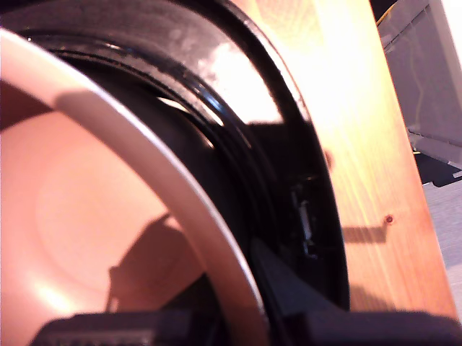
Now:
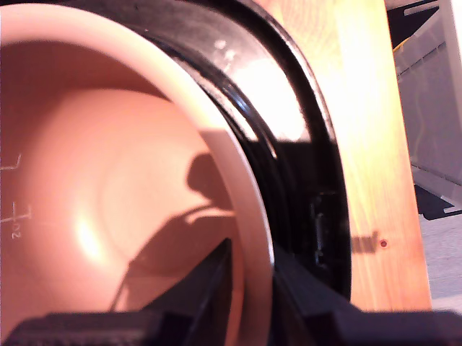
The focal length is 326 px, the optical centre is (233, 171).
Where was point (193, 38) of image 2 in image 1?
[146, 32]
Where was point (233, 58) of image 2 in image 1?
[191, 48]
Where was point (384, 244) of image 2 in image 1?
[390, 219]
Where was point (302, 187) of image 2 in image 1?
[281, 175]
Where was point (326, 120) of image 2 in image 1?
[298, 100]
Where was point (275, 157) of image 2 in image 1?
[250, 147]
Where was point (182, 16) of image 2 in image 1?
[131, 10]
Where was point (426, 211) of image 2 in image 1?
[435, 179]
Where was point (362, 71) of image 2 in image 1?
[346, 44]
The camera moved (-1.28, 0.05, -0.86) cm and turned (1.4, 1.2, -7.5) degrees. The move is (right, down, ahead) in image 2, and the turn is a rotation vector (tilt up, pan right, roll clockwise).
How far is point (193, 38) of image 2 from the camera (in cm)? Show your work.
In image 1: (146, 32)
Lens distortion: small
With the camera's turn undone = (146, 32) rotated by (-1.4, -1.2, 7.5) degrees = (158, 30)
Disparity in x = 158 - 193 = -35 px
Pixels from centre = 158 - 233 = -75 px
Depth = (focal length * move right - pixels from centre * move ahead) / disparity = (326 * (-1.28) - (-75) * (-0.86)) / (-35) = (-417.28 - 64.5) / (-35) = -481.78 / (-35) = 13.8 cm
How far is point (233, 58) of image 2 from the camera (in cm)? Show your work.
In image 1: (191, 48)
Lens distortion: small
With the camera's turn undone = (191, 48) rotated by (-1.4, -1.2, 7.5) degrees = (200, 52)
Disparity in x = 200 - 233 = -33 px
Pixels from centre = 200 - 233 = -33 px
Depth = (focal length * move right - pixels from centre * move ahead) / disparity = (326 * (-1.28) - (-33) * (-0.86)) / (-33) = (-417.28 - 28.38) / (-33) = -445.66 / (-33) = 13.5 cm
